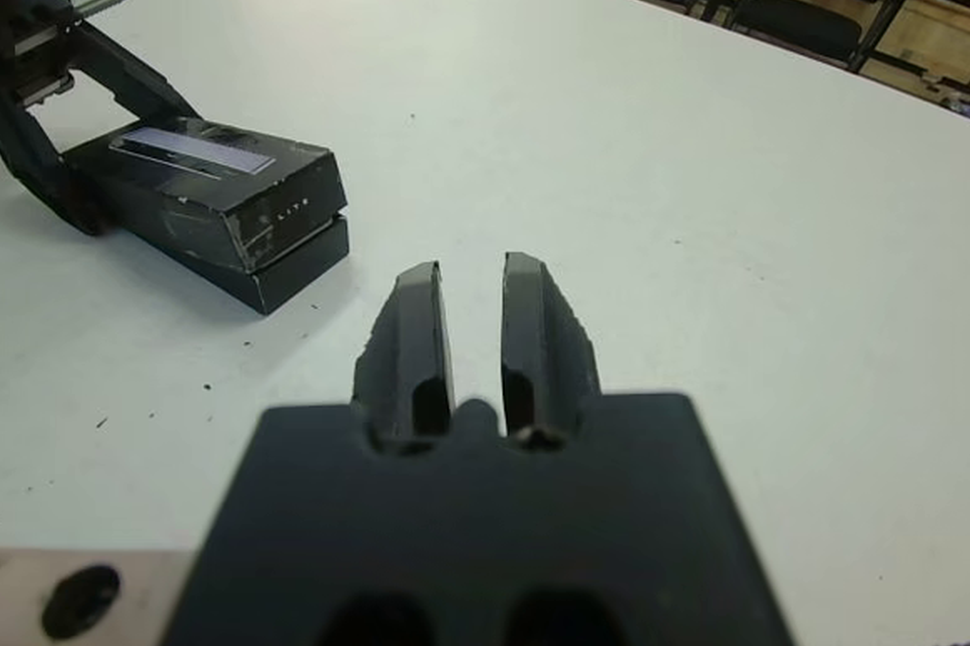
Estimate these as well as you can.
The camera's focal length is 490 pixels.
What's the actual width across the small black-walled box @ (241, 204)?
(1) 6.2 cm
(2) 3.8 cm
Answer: 1
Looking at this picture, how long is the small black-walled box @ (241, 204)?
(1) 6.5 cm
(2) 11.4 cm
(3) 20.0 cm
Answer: 2
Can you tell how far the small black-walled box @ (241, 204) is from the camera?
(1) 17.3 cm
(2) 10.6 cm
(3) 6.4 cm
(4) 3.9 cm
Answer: 1
